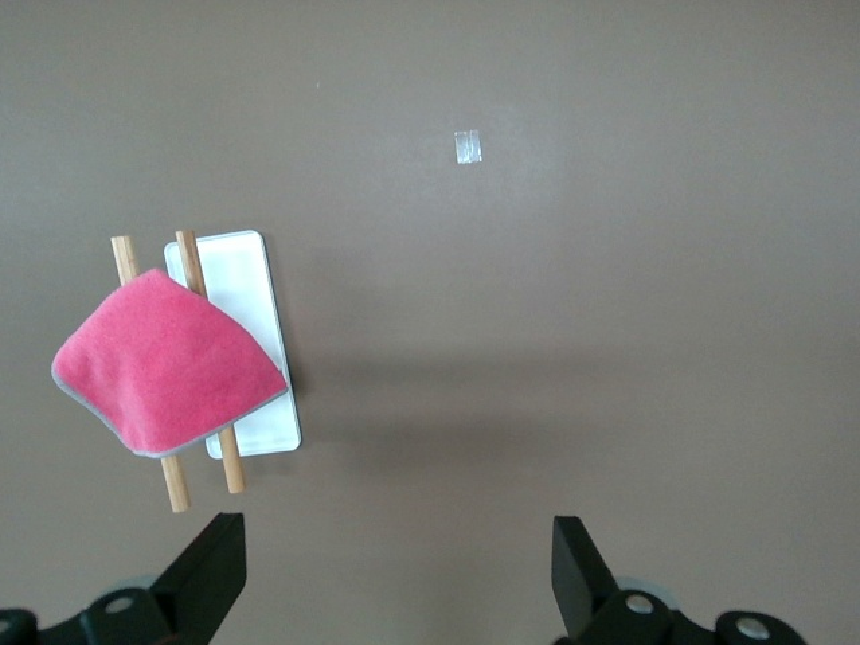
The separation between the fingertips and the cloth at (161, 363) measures 33 cm.
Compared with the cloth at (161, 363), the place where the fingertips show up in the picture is lower.
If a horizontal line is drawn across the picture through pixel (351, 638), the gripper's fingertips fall above it.
